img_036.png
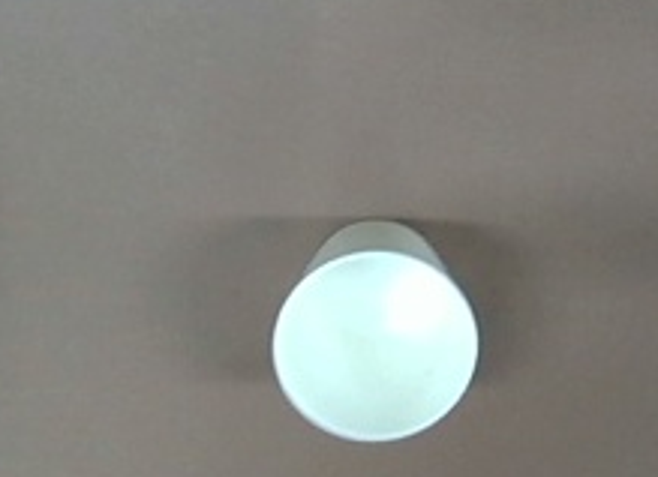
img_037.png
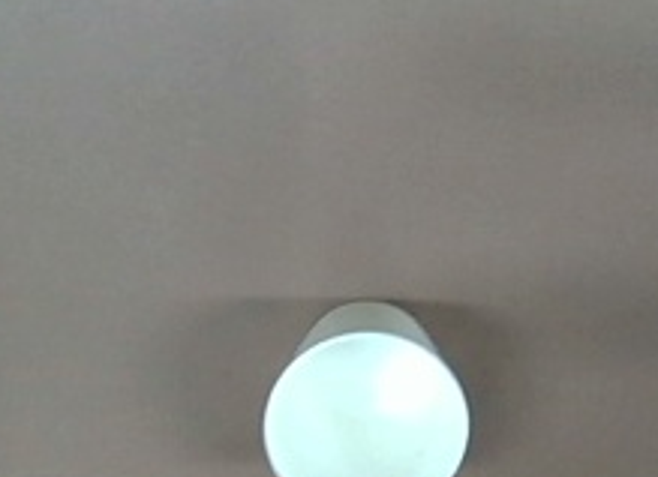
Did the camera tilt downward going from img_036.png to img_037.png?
no
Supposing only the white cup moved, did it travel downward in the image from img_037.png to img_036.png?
no
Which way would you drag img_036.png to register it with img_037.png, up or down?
down
